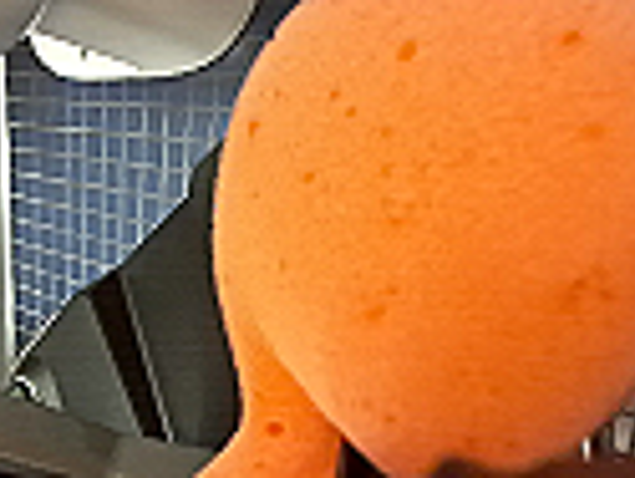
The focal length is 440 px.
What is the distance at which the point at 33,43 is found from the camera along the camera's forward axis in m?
0.882

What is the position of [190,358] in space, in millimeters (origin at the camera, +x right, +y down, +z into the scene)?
(-133, 125, 461)

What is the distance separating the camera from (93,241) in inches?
35.29

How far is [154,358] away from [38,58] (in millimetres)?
755

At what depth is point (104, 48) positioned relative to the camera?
2.071 feet

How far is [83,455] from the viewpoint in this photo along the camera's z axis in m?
0.268

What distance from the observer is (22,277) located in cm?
102.6

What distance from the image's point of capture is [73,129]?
2.898 ft

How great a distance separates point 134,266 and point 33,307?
2.336 feet

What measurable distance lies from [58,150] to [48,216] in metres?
0.150

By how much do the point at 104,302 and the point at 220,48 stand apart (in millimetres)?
419

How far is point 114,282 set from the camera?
1.668 ft

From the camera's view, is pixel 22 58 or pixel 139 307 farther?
pixel 22 58

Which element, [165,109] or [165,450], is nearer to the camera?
[165,450]

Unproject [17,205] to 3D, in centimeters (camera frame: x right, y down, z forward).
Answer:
(-68.6, -7.6, 100.4)

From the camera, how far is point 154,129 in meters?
0.777

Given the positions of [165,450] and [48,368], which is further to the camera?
[48,368]
